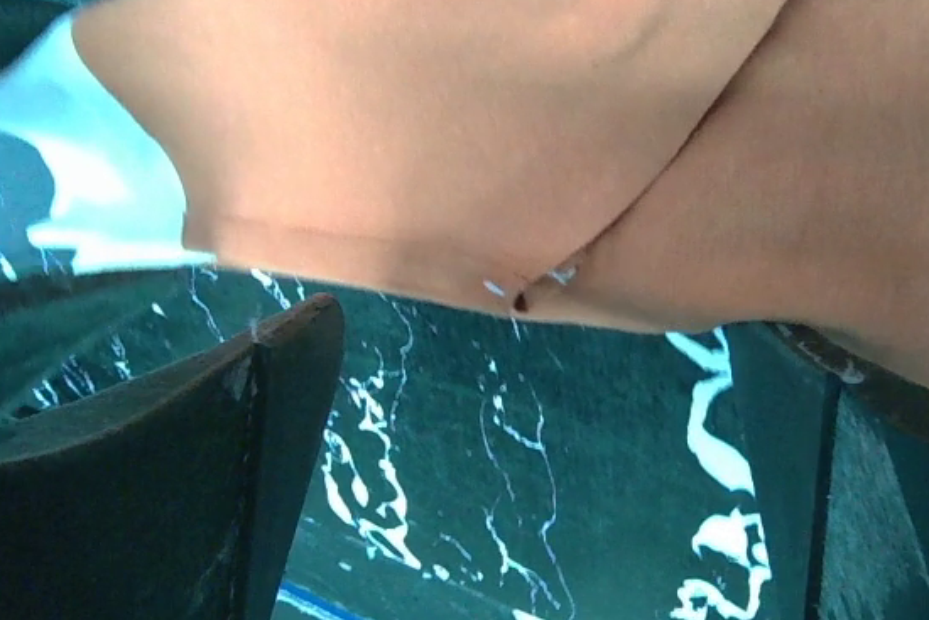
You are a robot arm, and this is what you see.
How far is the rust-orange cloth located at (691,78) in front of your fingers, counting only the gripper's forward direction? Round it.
About 2 cm, forward only.

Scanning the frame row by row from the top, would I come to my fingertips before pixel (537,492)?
Yes.

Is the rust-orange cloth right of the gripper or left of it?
I'm going with right.

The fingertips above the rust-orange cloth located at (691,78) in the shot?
No.

